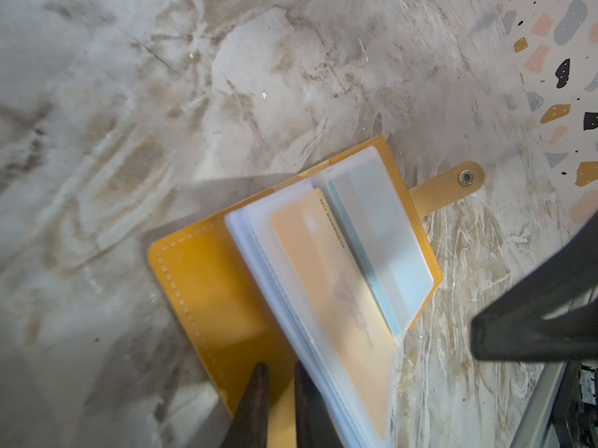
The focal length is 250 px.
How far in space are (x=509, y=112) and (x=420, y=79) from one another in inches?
10.12

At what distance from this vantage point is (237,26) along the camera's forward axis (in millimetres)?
130

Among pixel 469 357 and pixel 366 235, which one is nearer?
pixel 366 235

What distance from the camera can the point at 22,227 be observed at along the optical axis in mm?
67

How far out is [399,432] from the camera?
0.137 meters

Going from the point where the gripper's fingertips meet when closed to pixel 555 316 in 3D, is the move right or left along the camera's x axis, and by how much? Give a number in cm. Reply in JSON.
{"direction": "right", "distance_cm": 9.2}

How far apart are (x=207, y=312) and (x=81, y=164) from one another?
0.203 ft

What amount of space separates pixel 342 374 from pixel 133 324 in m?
0.070

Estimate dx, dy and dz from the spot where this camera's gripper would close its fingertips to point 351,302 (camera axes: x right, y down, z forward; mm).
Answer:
(30, -23, 18)

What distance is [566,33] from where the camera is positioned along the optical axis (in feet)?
1.684

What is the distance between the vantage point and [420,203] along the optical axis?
182mm

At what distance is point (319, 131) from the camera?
0.491ft

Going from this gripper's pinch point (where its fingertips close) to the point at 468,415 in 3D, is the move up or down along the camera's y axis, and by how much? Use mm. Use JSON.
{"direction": "down", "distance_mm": 69}

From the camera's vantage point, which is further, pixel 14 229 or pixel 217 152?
pixel 217 152

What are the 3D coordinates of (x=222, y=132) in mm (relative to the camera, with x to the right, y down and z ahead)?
(-34, -38, 112)

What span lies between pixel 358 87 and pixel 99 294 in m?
0.185

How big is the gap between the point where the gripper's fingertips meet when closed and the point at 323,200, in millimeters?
76

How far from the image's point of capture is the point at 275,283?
0.074 metres

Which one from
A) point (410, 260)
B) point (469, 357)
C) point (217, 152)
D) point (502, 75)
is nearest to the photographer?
point (217, 152)

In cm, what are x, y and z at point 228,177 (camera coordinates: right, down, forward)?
(-3.1, -1.9, 10.8)

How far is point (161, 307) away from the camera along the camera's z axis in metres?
0.082

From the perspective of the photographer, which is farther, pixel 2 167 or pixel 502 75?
pixel 502 75

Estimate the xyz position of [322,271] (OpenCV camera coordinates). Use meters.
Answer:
(0.009, 0.017, 0.098)

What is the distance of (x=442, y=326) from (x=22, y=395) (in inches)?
8.42

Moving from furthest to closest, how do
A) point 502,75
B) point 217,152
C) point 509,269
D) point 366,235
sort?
1. point 502,75
2. point 509,269
3. point 366,235
4. point 217,152

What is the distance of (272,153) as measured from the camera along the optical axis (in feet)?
0.413
